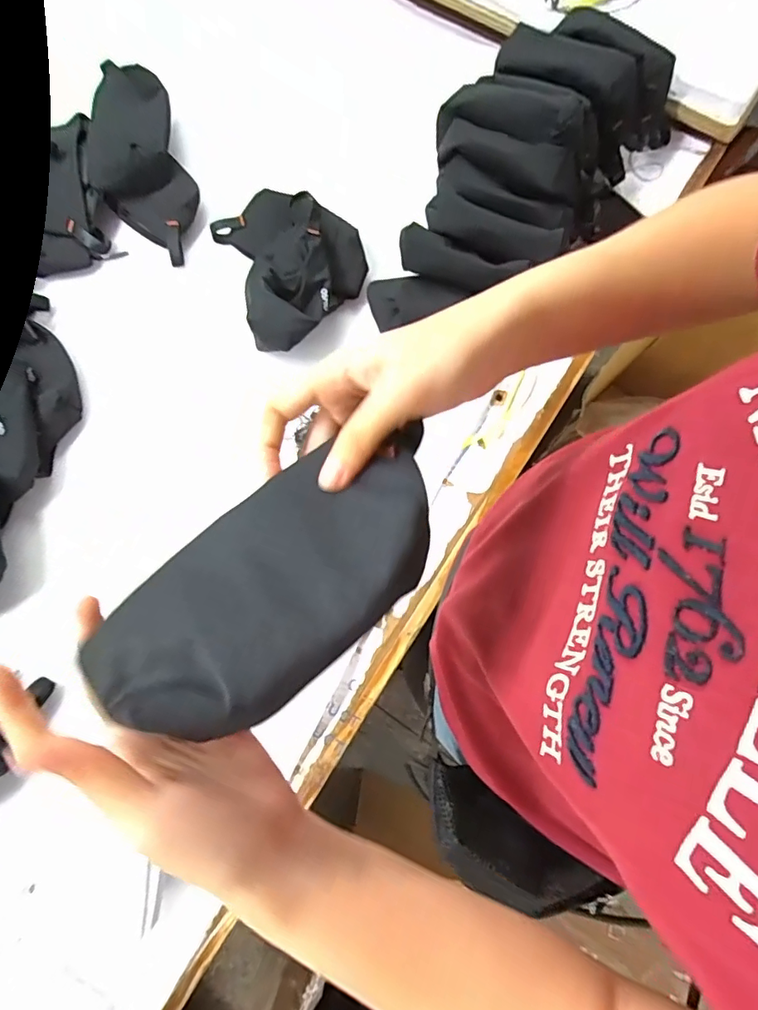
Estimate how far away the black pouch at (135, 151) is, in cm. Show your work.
Endpoints: (108, 60), (174, 266)
Physical size: about 28.1 cm
Size in the image = sqrt((174 - 108)^2 + (266 - 60)^2) = 216 px
Focal length: about 490 px
Distance = focal length * physical size / size in the image = 490 * 28.1 / 216 = 63.7 cm
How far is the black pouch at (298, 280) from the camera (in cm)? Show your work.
Endpoints: (263, 189), (318, 326)
Physical size: about 18.3 cm
Size in the image = sqrt((318 - 263)^2 + (326 - 189)^2) = 148 px
Distance = focal length * physical size / size in the image = 490 * 18.3 / 148 = 60.6 cm
